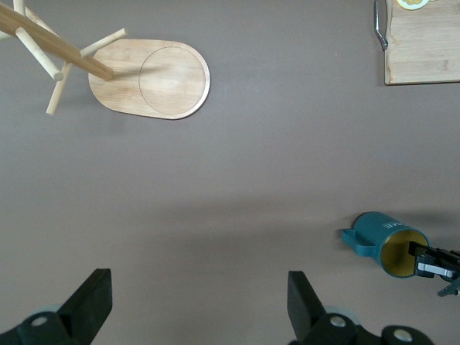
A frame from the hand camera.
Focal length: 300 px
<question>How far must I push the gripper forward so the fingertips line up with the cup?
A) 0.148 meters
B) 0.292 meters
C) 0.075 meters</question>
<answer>B</answer>
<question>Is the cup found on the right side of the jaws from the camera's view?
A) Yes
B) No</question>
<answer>A</answer>
